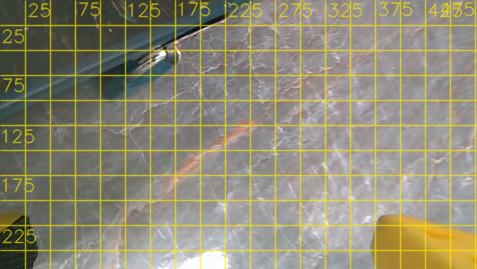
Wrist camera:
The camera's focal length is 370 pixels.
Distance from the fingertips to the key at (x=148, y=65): 2 inches.
